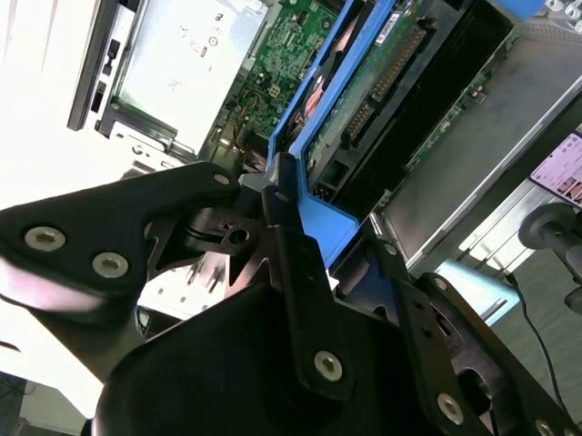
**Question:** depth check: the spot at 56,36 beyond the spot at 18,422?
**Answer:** Nope.

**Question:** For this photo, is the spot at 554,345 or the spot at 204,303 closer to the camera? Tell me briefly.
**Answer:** Looks like the spot at 204,303.

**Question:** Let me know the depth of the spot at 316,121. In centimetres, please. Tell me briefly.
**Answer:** Depth: 16.1 cm.

